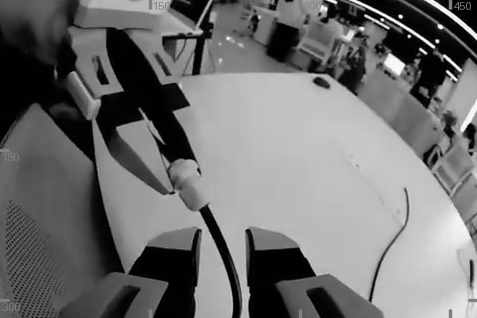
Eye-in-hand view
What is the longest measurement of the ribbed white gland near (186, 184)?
34 millimetres.

